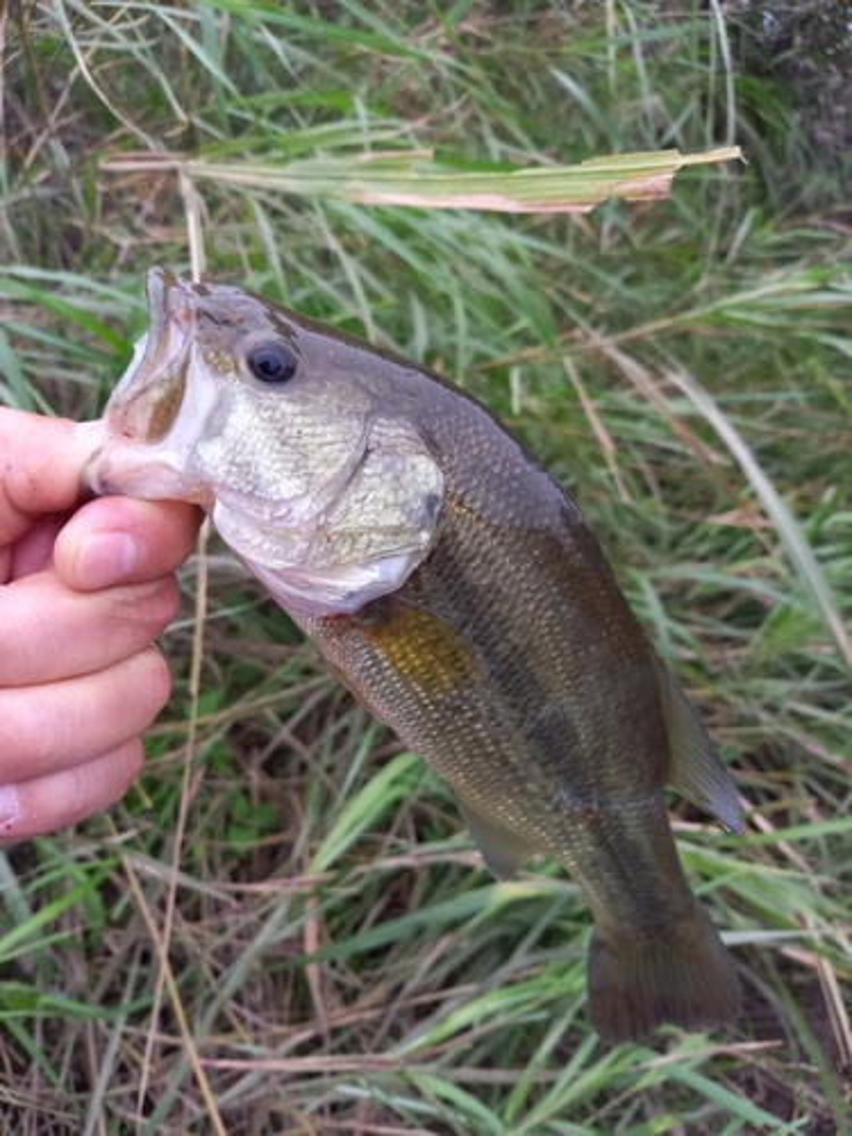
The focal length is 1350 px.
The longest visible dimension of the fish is 235 millimeters.
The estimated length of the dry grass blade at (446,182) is 175 millimeters.
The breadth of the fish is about 71 millimeters.
